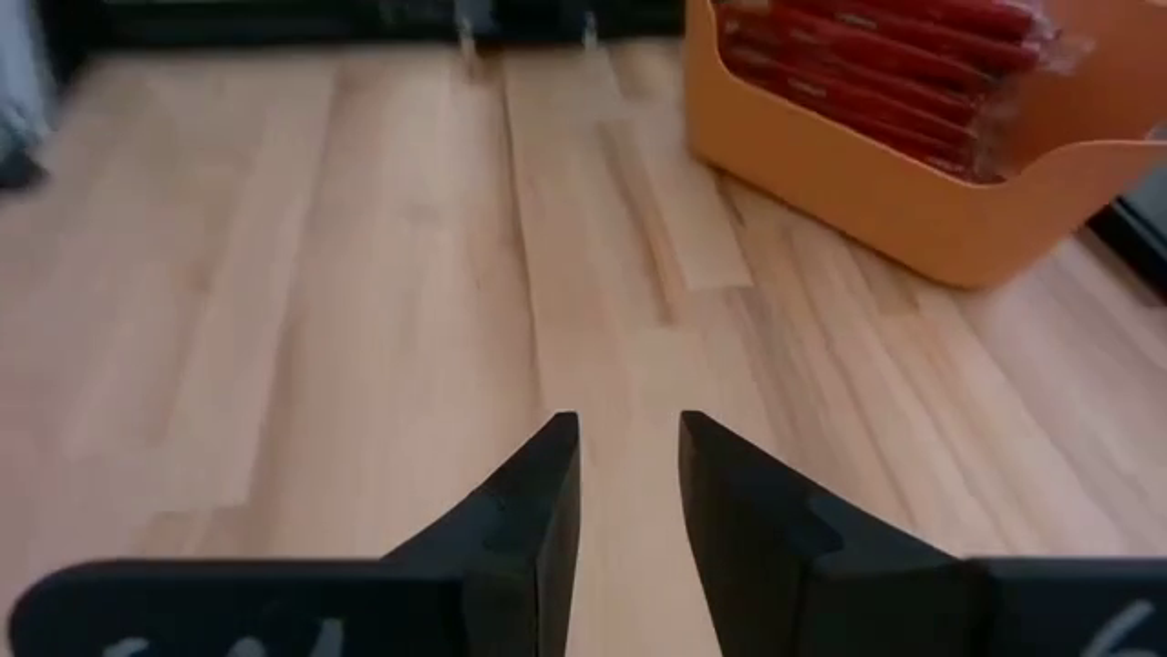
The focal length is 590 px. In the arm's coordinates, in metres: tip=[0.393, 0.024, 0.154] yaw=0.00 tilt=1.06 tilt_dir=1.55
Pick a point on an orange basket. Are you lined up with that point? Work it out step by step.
Orange basket: pixel (967, 230)
Spot straight below the gripper: (592, 643)
Error right in the picture ≈ 0.206 m
Error up in the picture ≈ 0.193 m
Picture right, in the arm's axes = (cos(yaw), sin(yaw)) = (cos(0.00), sin(0.00)) = (1.000, 0.000)
Picture up, in the arm's axes = (-sin(yaw), cos(yaw)) = (0.000, 1.000)
Move = error right * picture right + error up * picture up = 0.206 * (1.000, 0.000) + 0.193 * (0.000, 1.000) = (0.206, 0.193) m
Goal = tip + move = (0.393, 0.024) + (0.206, 0.193) = (0.599, 0.217) m
Length of the move = sqrt(0.206^2 + 0.193^2) = 0.282 m
Lined up (within 0.02 m)? 0.282 >= 0.02, so no
